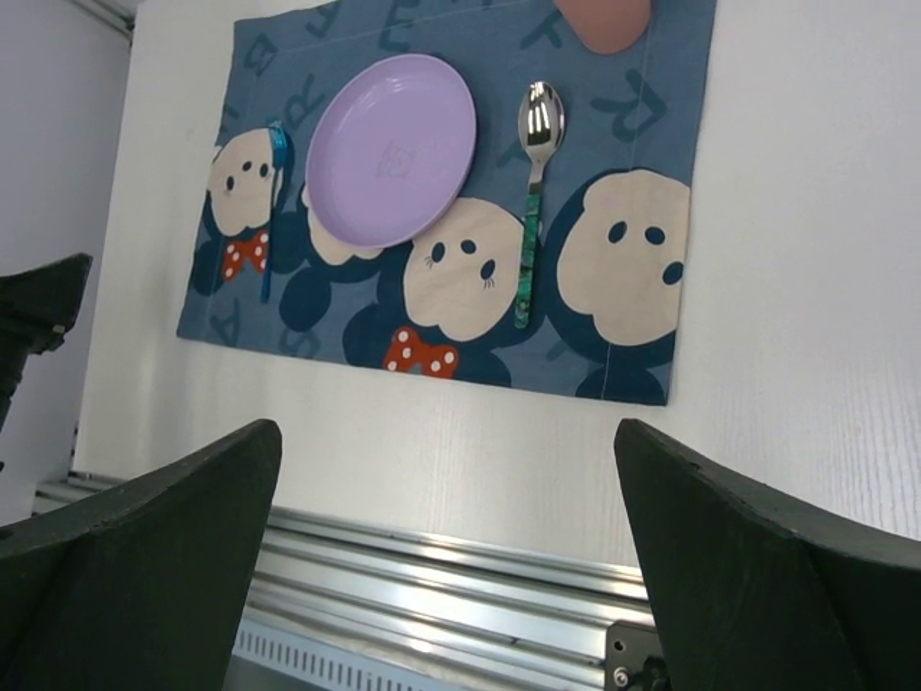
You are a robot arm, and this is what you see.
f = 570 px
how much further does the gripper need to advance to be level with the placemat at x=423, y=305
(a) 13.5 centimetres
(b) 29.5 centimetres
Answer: (b) 29.5 centimetres
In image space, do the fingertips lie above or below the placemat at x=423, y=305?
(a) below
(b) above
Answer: (a) below
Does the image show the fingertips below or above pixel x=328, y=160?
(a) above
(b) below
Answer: (b) below
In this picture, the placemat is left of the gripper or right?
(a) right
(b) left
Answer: (b) left
